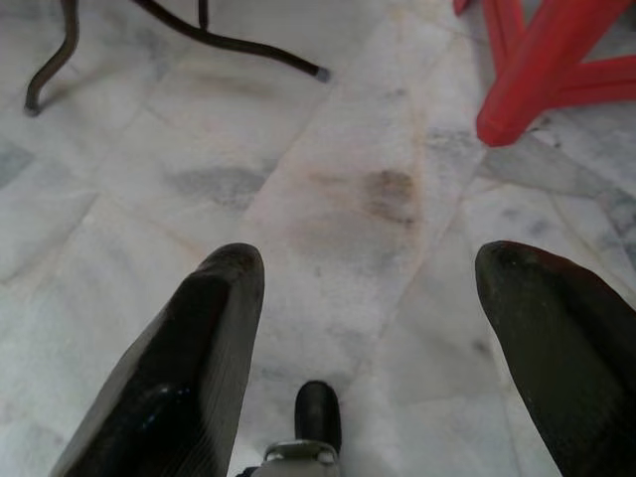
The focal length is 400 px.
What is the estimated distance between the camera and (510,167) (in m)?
0.713

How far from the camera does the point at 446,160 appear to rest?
0.725 metres

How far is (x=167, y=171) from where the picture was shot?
783mm

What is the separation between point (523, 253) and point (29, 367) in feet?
2.862

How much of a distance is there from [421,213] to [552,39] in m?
0.312

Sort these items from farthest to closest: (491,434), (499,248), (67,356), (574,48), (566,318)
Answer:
(67,356) > (491,434) > (574,48) > (499,248) > (566,318)

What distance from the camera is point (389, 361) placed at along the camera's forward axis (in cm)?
65.5

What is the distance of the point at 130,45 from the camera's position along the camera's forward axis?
2.870 feet

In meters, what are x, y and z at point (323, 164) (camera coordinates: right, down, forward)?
(0.009, -0.135, 0.747)

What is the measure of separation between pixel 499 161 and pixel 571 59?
226 mm

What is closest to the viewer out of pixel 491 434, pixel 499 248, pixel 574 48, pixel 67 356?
pixel 499 248

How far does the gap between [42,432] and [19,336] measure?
17.6 centimetres

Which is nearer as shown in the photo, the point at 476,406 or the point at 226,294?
the point at 226,294

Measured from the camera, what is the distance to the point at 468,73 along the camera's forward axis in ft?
2.516

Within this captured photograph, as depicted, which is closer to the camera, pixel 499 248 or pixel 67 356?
pixel 499 248

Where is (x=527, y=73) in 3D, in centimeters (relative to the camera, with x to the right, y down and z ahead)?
(29.2, -23.0, 55.8)

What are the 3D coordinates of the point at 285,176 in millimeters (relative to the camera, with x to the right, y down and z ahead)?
(-62, -113, 749)

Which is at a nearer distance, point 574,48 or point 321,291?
point 574,48

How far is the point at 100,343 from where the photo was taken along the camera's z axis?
70.8cm

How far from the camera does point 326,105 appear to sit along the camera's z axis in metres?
0.781

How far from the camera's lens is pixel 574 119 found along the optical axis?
0.731 metres

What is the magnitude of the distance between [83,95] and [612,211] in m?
1.060

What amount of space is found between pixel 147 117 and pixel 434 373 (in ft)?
2.414
